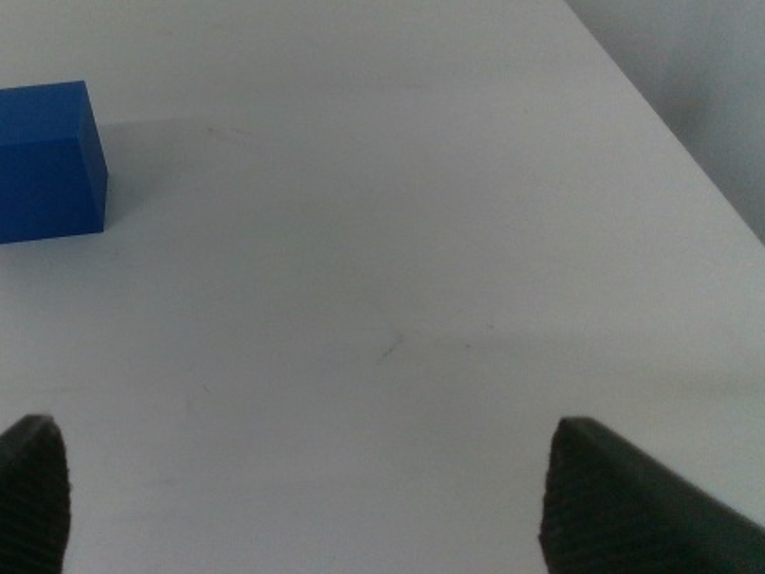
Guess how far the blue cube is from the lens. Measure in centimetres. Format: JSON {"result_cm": 34.0}
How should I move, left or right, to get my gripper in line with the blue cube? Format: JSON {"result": "left"}
